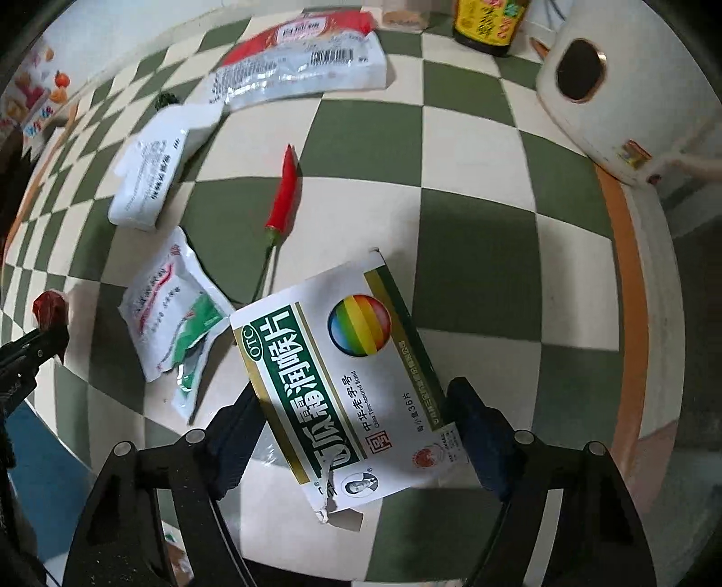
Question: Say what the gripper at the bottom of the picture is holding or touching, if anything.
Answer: It is holding a white and green box of throat lozenges with Chinese writing on it.

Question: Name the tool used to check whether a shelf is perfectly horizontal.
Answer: A spirit level

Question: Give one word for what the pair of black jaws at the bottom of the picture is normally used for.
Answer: Gripping

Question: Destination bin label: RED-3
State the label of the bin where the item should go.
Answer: The item should go in the bin labelled RED-3.

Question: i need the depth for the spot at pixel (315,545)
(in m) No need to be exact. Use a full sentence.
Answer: The spot at pixel (315,545) has a depth from the camera of 0.10m.

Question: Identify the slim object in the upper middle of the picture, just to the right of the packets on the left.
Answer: It is a red chili pepper with a green stem.

